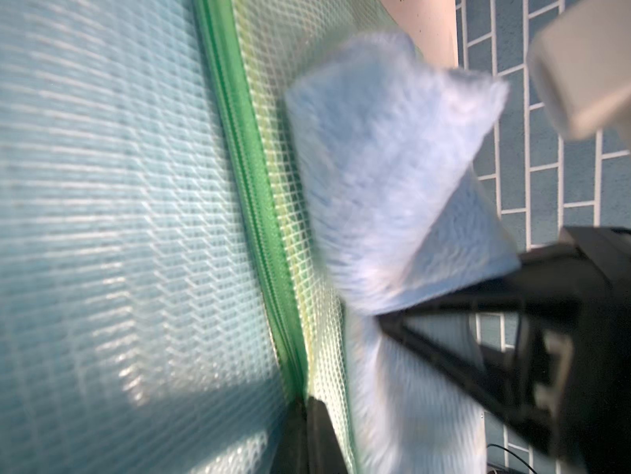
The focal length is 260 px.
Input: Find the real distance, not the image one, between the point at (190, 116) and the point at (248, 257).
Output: 1.3 inches
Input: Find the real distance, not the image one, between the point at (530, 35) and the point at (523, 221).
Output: 11.0 inches
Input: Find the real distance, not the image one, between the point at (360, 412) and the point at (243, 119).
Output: 4.6 inches
